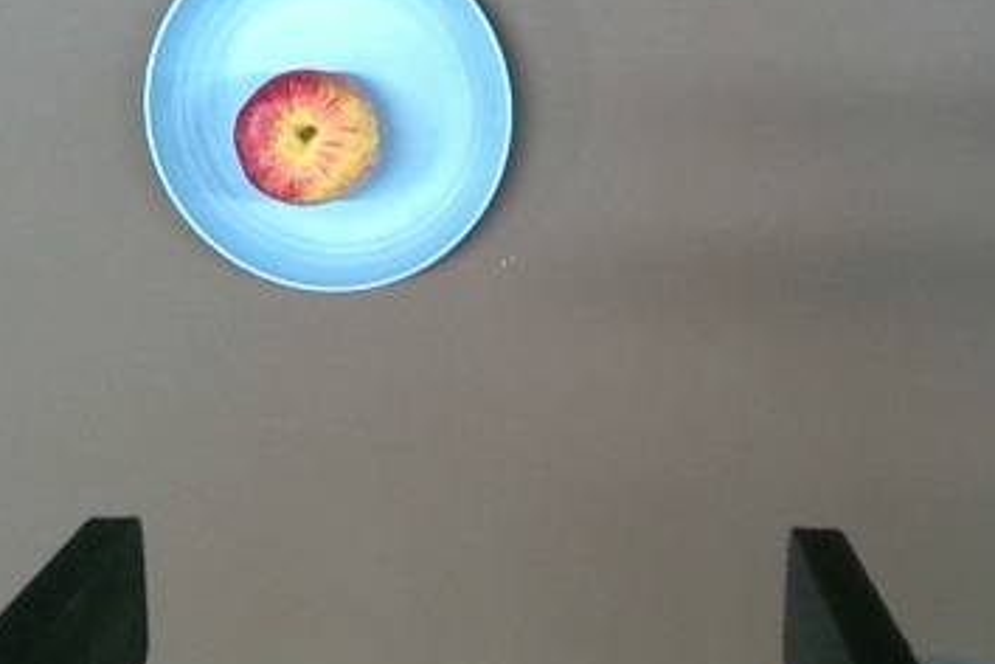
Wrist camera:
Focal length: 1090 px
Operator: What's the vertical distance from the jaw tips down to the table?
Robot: 45.6 cm.
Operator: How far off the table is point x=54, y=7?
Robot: 0.0 cm.
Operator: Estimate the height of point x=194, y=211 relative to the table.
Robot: 2.2 cm.
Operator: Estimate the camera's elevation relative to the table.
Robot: 60.6 cm.
